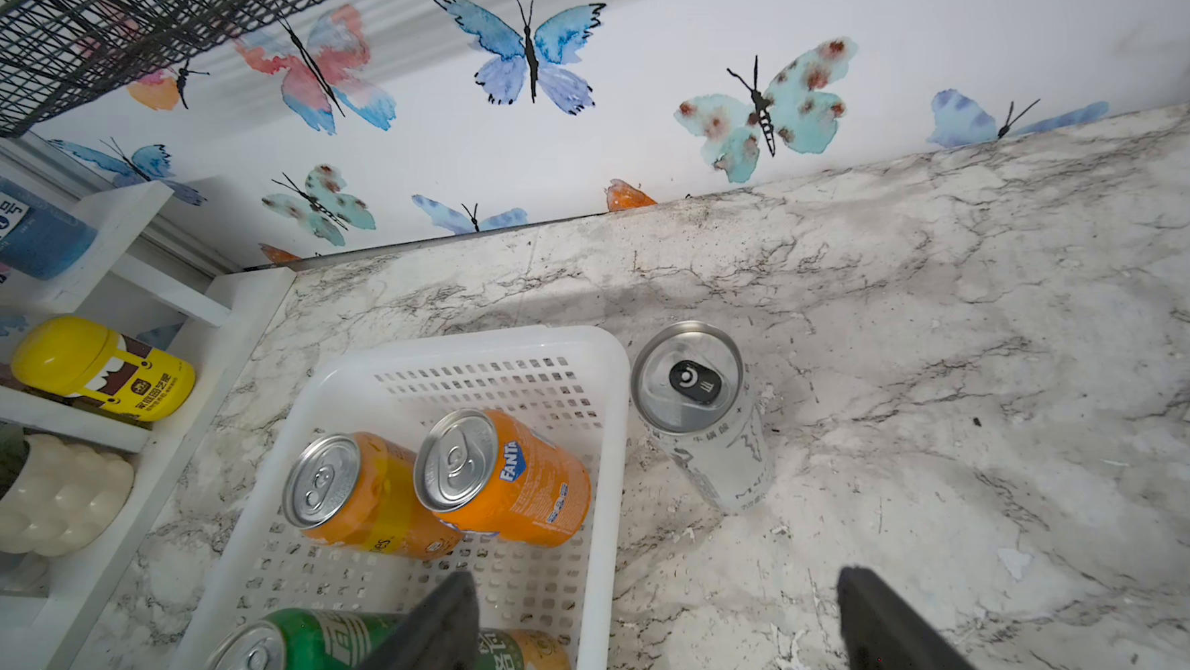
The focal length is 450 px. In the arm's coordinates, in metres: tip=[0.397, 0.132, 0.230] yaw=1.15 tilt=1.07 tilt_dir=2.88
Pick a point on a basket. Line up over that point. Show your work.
Basket: pixel (547, 374)
Going straight down, the gripper lands at: (752, 641)
Gap right in the picture ≈ -0.114 m
Gap up in the picture ≈ 0.144 m
Picture right, in the arm's axes = (cos(yaw), sin(yaw)) = (cos(1.15), sin(1.15)) = (0.408, 0.913)
Picture up, in the arm's axes = (-sin(yaw), cos(yaw)) = (-0.913, 0.408)
Move = gap right × picture right + gap up × picture up = -0.114 × (0.408, 0.913) + 0.144 × (-0.913, 0.408) = (-0.178, -0.045) m
Target = tip + move = (0.397, 0.132) + (-0.178, -0.045) = (0.219, 0.087) m
Length of the move = √((-0.178)² + (-0.045)²) = 0.184 m
Lined up already (within 0.02 m)? 0.184 ≥ 0.02, so no
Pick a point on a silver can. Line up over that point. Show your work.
Silver can: pixel (691, 383)
Going straight down, the gripper lands at: (752, 641)
Gap right in the picture ≈ -0.002 m
Gap up in the picture ≈ 0.088 m
Picture right, in the arm's axes = (cos(yaw), sin(yaw)) = (cos(1.15), sin(1.15)) = (0.408, 0.913)
Picture up, in the arm's axes = (-sin(yaw), cos(yaw)) = (-0.913, 0.408)
Move = gap right × picture right + gap up × picture up = -0.002 × (0.408, 0.913) + 0.088 × (-0.913, 0.408) = (-0.081, 0.034) m
Target = tip + move = (0.397, 0.132) + (-0.081, 0.034) = (0.316, 0.166) m
Length of the move = √((-0.081)² + 0.034²) = 0.088 m
Lined up already (within 0.02 m)? 0.088 ≥ 0.02, so no
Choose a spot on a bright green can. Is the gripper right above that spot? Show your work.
Bright green can: pixel (279, 662)
Going straight down, the gripper lands at: (752, 641)
Gap right in the picture ≈ -0.226 m
Gap up in the picture ≈ -0.011 m
Picture right, in the arm's axes = (cos(yaw), sin(yaw)) = (cos(1.15), sin(1.15)) = (0.408, 0.913)
Picture up, in the arm's axes = (-sin(yaw), cos(yaw)) = (-0.913, 0.408)
Move = gap right × picture right + gap up × picture up = -0.226 × (0.408, 0.913) + (-0.011) × (-0.913, 0.408) = (-0.082, -0.211) m
Target = tip + move = (0.397, 0.132) + (-0.082, -0.211) = (0.315, -0.079) m
Length of the move = √((-0.082)² + (-0.211)²) = 0.226 m
Lined up (within 0.02 m)? 0.226 ≥ 0.02, so no
